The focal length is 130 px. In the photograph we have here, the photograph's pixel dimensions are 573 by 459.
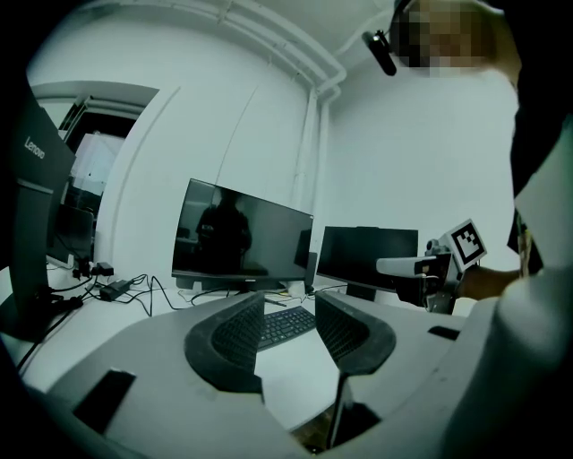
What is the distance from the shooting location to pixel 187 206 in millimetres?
419

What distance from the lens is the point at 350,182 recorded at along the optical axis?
3.634 feet

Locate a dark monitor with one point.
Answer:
[36, 171]

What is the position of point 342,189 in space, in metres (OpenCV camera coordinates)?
(0.488, -0.352, 1.154)

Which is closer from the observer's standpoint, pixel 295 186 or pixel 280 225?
pixel 280 225

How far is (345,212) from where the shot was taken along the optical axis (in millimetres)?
1103

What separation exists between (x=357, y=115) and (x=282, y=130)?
957 millimetres

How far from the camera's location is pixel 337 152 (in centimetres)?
126.4

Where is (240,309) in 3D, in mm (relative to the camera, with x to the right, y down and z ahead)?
(-32, 55, 80)

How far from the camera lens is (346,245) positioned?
0.754 metres

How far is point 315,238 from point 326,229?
157 mm

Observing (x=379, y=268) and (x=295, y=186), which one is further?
(x=295, y=186)

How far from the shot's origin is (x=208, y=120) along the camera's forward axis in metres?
0.620

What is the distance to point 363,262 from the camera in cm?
65.9

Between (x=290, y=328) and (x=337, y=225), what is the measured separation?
92.6 cm

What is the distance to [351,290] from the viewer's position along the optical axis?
0.726 meters

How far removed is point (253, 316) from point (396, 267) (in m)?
0.209

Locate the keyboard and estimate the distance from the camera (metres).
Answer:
[288,325], 0.394 metres
